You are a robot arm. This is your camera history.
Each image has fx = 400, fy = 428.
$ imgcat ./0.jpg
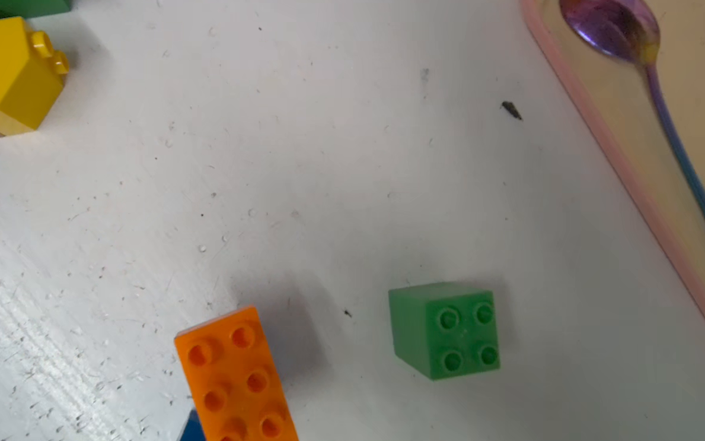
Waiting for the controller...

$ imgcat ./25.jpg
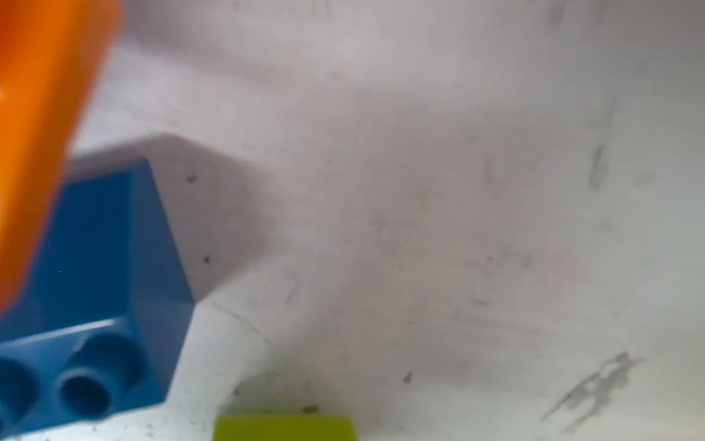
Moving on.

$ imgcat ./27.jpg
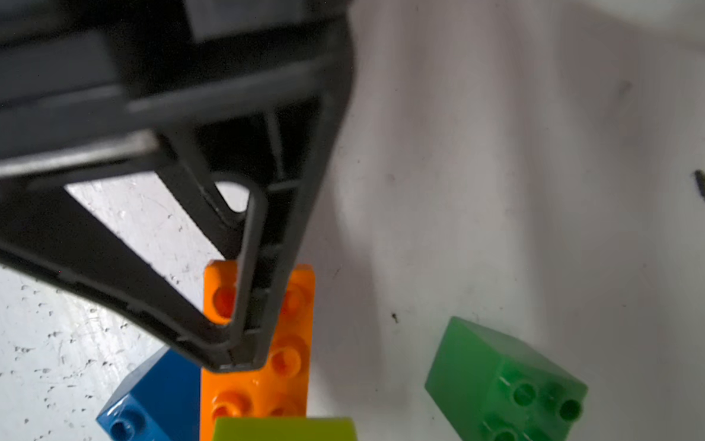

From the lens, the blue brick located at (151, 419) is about 12.5 centimeters away.
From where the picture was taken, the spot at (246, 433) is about 8.1 centimeters away.
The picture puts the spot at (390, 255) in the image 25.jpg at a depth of 9.0 centimeters.
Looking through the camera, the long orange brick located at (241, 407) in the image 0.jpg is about 13.8 centimeters away.
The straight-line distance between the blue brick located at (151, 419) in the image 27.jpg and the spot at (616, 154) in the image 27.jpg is 20.2 centimeters.
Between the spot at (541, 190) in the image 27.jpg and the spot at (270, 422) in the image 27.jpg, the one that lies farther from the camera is the spot at (541, 190) in the image 27.jpg.
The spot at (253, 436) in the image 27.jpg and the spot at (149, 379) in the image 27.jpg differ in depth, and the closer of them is the spot at (253, 436) in the image 27.jpg.
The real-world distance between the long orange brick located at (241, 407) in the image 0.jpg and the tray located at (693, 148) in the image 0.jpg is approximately 27.4 centimeters.
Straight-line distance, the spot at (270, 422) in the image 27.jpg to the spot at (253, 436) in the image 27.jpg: 0.5 centimeters.
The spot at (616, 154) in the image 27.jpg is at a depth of 18.4 centimeters.
